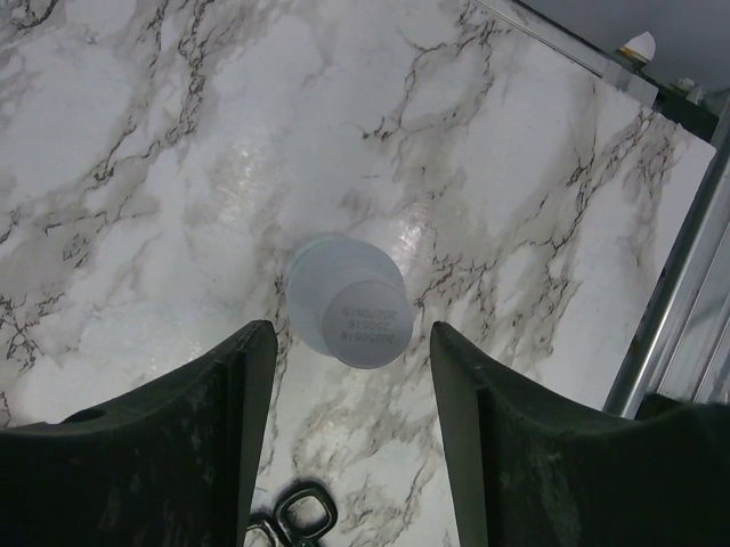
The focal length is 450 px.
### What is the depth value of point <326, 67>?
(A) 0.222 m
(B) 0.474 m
(A)

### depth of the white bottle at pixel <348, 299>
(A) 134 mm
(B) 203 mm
(A)

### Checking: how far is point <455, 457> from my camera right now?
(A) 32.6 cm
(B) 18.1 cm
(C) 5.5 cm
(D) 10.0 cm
(D)

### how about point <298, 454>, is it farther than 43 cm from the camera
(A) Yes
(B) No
(B)

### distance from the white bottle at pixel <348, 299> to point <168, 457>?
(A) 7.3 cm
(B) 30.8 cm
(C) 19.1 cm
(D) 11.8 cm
(A)

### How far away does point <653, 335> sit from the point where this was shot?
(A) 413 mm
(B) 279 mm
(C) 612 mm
(B)

